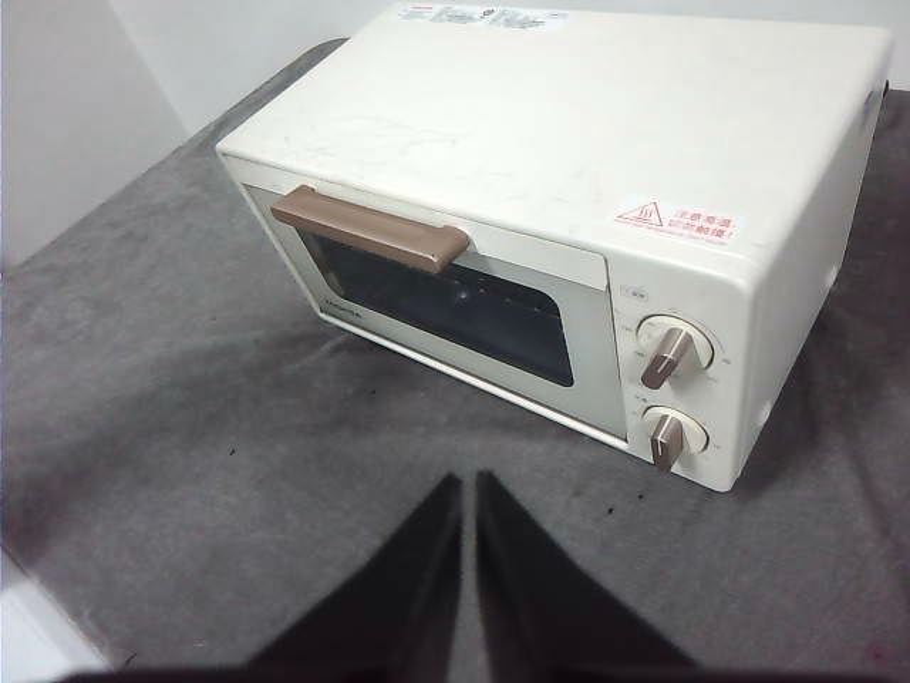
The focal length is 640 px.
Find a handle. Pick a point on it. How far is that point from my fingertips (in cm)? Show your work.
Where the fingertips would meet: pixel (471, 493), depth ~ 12.3 cm
Handle: pixel (418, 245), depth ~ 33.8 cm
Ahead = object depth - fingertip depth = 33.8 - 12.3 = 21.5 cm
Right of the fingertips ~ -2.6 cm
Down from the fingertips ~ -7.9 cm
Total distance = sqrt(ahead**2 + right**2 + down**2) = sqrt(21.5**2 + (-2.6)**2 + (-7.9)**2) = 23.1 cm
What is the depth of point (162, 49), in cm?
132.4
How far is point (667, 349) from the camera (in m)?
0.294
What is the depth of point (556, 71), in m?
0.394
